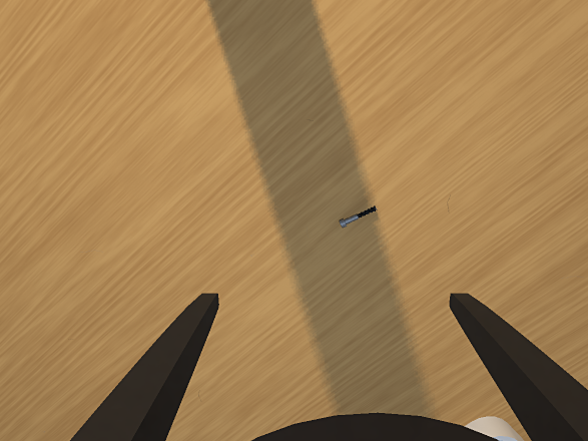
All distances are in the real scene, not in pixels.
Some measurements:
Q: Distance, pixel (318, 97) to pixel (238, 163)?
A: 6.6 centimeters
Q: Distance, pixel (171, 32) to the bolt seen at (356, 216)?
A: 16.0 centimeters
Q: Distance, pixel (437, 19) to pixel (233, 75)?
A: 12.5 centimeters
